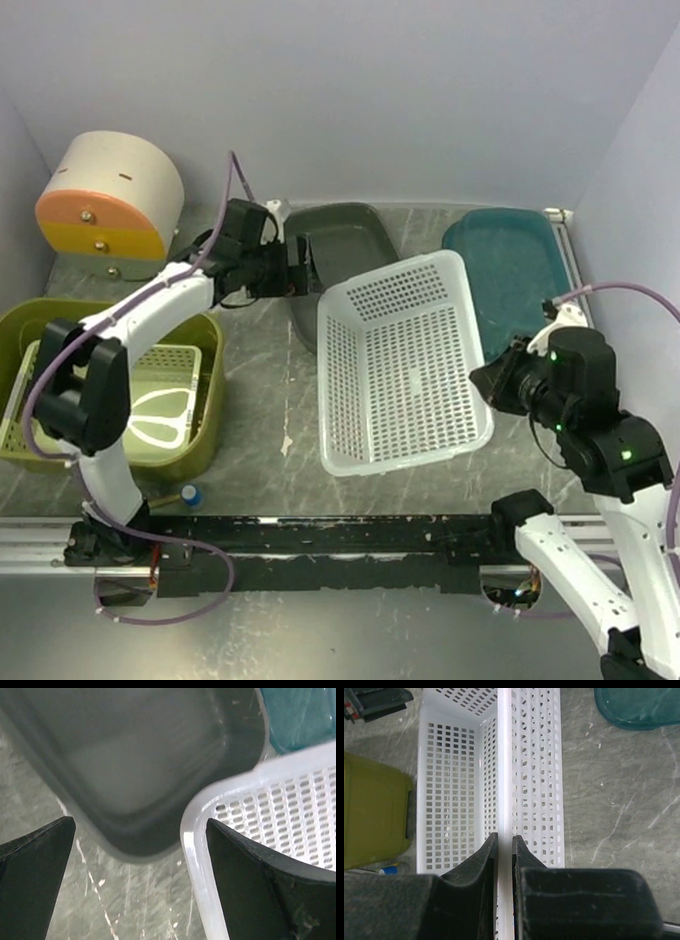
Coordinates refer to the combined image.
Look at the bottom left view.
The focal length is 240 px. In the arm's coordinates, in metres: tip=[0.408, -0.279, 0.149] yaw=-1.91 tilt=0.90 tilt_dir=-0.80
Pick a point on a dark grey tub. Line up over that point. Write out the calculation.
Dark grey tub: pixel (137, 737)
Going straight down, the gripper lands at: (93, 801)
Offset right in the image ≈ 0.054 m
Offset up in the image ≈ 0.074 m
Image right, in the arm's axes = (cos(yaw), sin(yaw)) = (cos(-1.91), sin(-1.91)) = (-0.333, -0.943)
Image up, in the arm's axes = (-sin(yaw), cos(yaw)) = (0.943, -0.333)
Move = offset right × image right + offset up × image up = 0.054 × (-0.333, -0.943) + 0.074 × (0.943, -0.333) = (0.052, -0.076) m
Target = tip + move = (0.408, -0.279) + (0.052, -0.076) = (0.460, -0.355) m
Length of the move = √(0.052² + (-0.076)²) = 0.092 m
Lined up already (within 0.02 m)? 0.092 ≥ 0.02, so no
